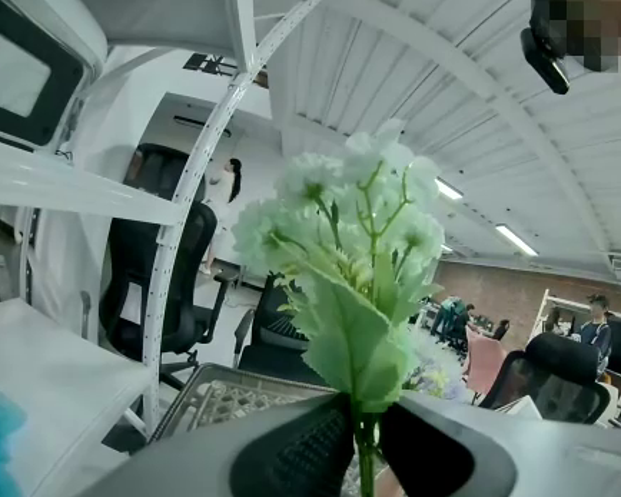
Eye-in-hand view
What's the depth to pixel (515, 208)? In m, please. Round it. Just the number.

2.5

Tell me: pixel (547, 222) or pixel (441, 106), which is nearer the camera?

pixel (441, 106)

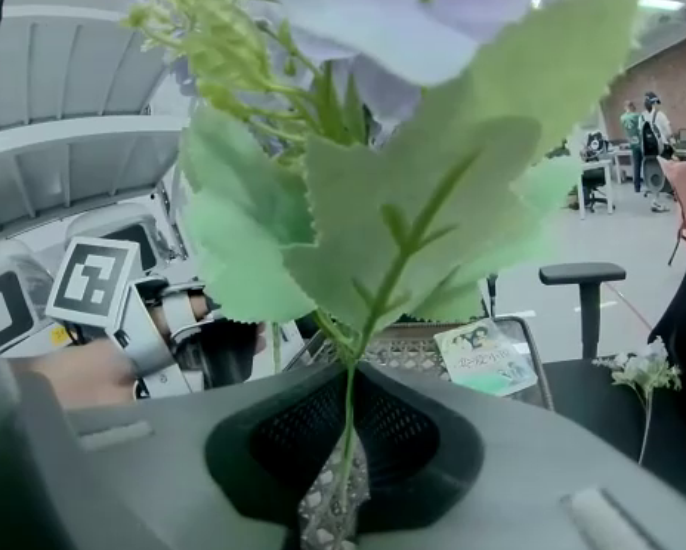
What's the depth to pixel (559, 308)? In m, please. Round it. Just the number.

1.2

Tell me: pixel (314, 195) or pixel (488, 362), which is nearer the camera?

pixel (314, 195)

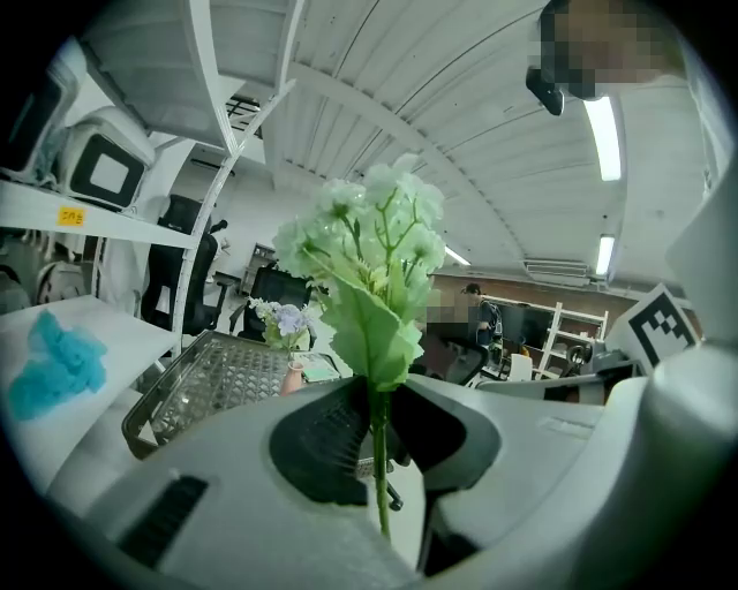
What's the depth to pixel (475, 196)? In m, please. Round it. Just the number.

2.1

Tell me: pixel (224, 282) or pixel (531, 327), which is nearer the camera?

pixel (224, 282)

